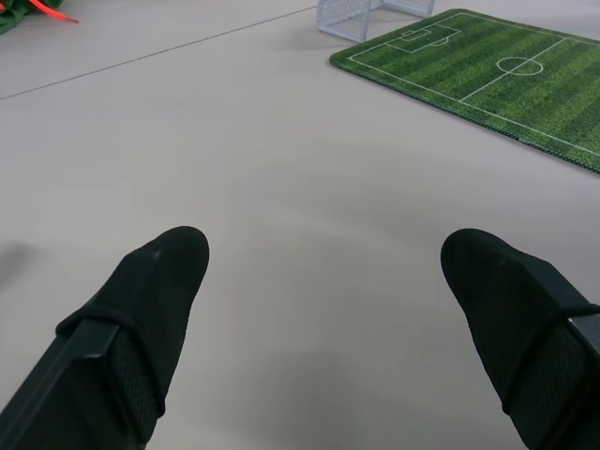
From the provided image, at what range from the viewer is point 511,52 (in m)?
0.293

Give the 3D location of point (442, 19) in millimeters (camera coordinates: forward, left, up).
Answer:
(356, -139, 202)

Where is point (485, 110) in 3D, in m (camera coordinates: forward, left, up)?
(0.230, -0.116, 0.073)

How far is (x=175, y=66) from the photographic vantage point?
11.86 inches

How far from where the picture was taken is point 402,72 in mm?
273

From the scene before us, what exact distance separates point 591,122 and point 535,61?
0.091m

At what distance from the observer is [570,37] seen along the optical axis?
310 mm

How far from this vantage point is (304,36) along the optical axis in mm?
338

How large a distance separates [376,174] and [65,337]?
6.17 inches

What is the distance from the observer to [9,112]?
0.255m

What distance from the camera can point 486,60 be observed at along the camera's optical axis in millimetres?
282

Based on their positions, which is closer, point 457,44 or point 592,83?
point 592,83

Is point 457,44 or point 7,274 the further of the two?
point 457,44

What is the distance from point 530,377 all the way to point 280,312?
0.082 metres

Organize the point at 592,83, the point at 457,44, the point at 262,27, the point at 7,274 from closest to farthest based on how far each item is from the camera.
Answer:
the point at 7,274
the point at 592,83
the point at 457,44
the point at 262,27

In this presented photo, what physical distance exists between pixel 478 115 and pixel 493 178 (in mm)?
61

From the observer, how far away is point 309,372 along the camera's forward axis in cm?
11.8

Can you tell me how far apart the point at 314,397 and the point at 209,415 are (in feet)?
0.104

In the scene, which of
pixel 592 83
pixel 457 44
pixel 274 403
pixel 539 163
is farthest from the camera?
pixel 457 44

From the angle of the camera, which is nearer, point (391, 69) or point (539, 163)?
point (539, 163)

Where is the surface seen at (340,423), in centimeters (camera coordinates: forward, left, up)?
(10.7, -1.2, -5.8)

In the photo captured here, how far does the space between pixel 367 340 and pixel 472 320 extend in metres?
0.042

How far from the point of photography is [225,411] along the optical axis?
11.0cm
